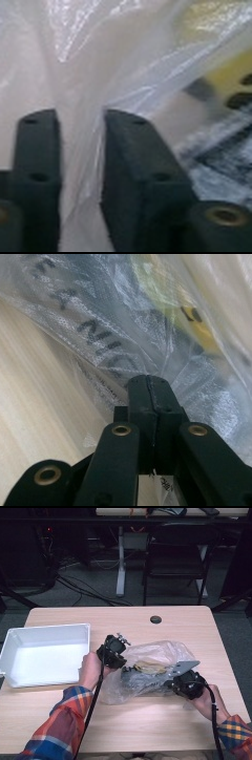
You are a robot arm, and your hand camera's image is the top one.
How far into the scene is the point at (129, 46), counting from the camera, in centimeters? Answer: Looks like 17.2 centimeters.
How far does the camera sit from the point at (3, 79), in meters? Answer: It's about 0.165 meters away.
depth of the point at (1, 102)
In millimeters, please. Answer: Depth: 163 millimeters.
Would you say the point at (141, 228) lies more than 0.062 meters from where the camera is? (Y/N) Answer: Y
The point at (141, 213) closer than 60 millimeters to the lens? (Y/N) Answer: N
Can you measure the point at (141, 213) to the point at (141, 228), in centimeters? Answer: The distance is about 0.3 centimeters.
